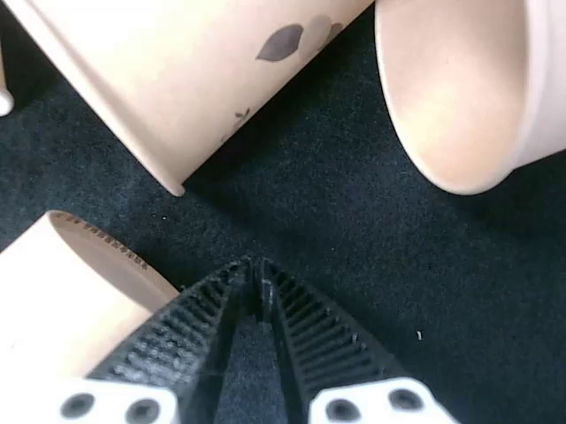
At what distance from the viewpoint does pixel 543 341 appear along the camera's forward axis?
0.505 ft

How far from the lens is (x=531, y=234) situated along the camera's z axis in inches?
6.19

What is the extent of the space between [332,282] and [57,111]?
0.136 metres

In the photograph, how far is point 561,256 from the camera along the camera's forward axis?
0.155 m

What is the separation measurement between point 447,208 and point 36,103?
17.7 cm

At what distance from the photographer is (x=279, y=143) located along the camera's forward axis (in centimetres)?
17.0

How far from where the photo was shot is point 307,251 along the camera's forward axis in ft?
0.545

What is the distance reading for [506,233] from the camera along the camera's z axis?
0.520ft

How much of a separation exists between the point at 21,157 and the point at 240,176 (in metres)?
0.093

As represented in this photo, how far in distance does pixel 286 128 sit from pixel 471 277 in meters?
0.096

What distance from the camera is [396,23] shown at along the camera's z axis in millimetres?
149

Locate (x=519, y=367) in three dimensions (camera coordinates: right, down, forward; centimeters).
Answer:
(9.2, 6.1, 15.4)

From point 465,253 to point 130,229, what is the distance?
13.6 cm

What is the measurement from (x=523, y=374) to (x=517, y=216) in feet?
0.198

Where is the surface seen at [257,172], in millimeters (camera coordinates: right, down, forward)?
(-9, -14, 170)

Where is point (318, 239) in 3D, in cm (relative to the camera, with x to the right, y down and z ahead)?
(1.7, 1.4, 16.6)

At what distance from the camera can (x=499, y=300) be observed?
0.517 ft

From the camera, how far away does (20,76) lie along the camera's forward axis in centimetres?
17.3
